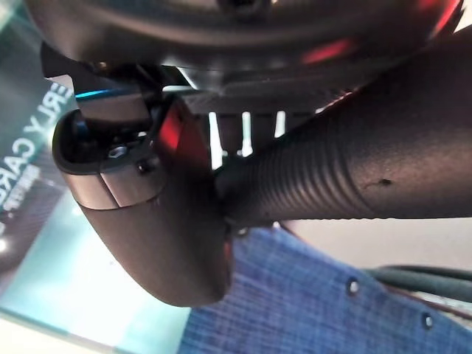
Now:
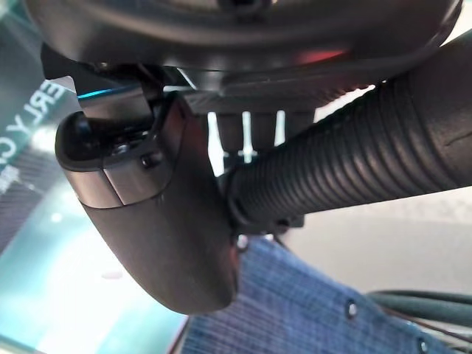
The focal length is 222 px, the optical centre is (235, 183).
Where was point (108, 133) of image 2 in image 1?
on the gripper
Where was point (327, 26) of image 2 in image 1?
on the gripper
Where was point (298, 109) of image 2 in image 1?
on the gripper
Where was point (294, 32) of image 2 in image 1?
on the gripper
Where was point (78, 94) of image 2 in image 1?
on the gripper
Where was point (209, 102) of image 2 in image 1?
on the gripper
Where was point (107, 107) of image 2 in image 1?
on the gripper
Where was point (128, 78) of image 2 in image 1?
on the gripper
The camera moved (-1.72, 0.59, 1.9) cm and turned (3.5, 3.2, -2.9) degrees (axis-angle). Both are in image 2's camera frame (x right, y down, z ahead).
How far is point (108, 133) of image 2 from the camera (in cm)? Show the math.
Same point in image 1: it moves with the camera, so can't triangulate
Estimated depth: about 6.0 cm
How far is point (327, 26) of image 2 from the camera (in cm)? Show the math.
Same point in image 1: it moves with the camera, so can't triangulate
Estimated depth: about 4.6 cm
